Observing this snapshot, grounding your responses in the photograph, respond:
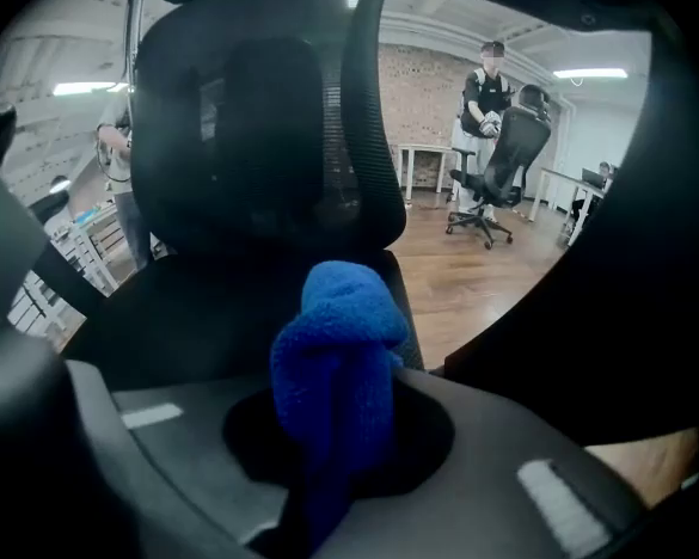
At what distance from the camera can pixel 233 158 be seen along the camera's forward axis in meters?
0.168

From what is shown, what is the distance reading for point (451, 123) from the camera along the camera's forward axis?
166.8 centimetres

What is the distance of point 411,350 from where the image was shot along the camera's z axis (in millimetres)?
148

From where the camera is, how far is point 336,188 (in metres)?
0.202

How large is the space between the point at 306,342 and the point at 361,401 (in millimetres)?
31

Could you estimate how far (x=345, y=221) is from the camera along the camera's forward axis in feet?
0.761

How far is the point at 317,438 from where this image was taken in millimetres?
58

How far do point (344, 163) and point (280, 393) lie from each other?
0.698 ft

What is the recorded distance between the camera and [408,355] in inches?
5.69

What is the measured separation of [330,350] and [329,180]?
19.7 cm

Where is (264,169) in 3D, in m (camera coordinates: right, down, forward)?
(-0.101, -0.132, 0.182)

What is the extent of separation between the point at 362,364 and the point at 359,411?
19mm

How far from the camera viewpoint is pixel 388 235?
0.244m

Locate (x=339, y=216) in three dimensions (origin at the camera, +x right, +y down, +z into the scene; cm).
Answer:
(-1.2, -8.2, 22.8)

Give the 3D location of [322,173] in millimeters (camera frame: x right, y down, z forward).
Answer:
(-32, -124, 191)

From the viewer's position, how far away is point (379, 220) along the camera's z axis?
8.86 inches
